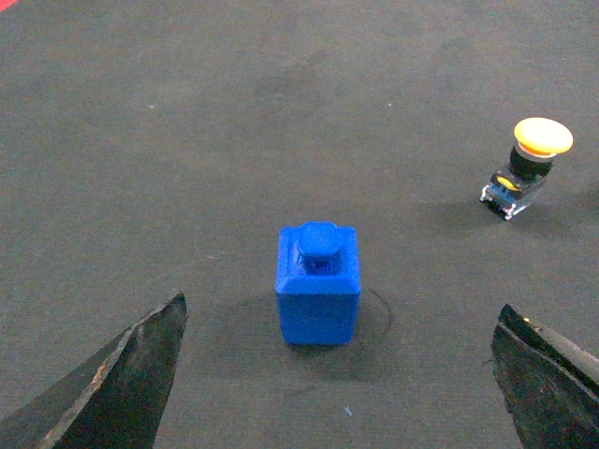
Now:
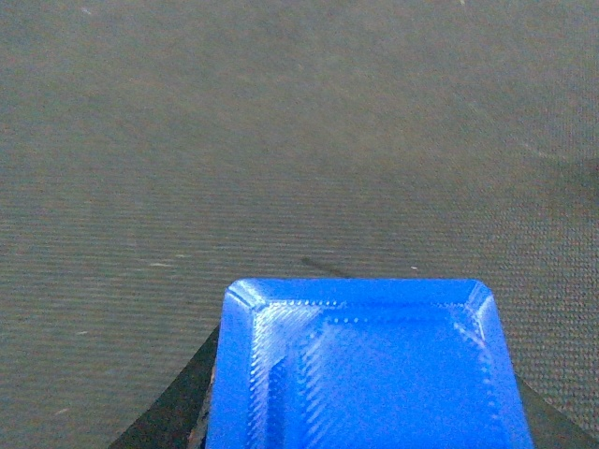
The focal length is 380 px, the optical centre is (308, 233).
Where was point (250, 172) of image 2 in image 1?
[259, 209]
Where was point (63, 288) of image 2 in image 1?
[161, 268]
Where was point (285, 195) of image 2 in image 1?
[278, 221]
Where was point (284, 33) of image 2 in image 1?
[278, 124]
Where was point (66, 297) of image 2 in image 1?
[164, 273]
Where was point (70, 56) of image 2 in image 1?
[145, 138]
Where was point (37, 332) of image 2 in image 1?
[151, 289]
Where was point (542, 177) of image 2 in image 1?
[418, 212]
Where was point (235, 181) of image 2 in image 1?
[250, 214]
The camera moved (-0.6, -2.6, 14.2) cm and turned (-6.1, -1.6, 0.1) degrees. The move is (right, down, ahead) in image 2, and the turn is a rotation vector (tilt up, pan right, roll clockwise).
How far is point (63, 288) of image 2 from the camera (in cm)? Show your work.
Match in image 1: (161, 268)
Lens distortion: small
With the camera's turn undone = (161, 268) rotated by (6.1, 1.6, -0.1) degrees = (174, 228)
Parallax in x = 174 − 63 = 111 px
Pixels from centre = 174 − 308 = -134 px
Depth = (focal length × move right − pixels from centre × move ahead) ÷ parallax = (380 × (-0.6) − (-134) × 14.2) ÷ 111 = (-228 − (-1902.8)) ÷ 111 = 1674.8 ÷ 111 = 15.1 cm
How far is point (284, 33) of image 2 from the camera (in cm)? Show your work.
Match in image 1: (278, 124)
Lens distortion: small
With the camera's turn undone = (278, 124) rotated by (6.1, 1.6, -0.1) degrees = (288, 79)
Parallax in y = 79 − 33 = 46 px
Pixels from centre = 79 − 233 = -154 px
Depth = (focal length × move down − pixels from centre × move ahead) ÷ parallax = (380 × (-2.6) − (-154) × 14.2) ÷ 46 = (-988 − (-2186.8)) ÷ 46 = 1198.8 ÷ 46 = 26.1 cm
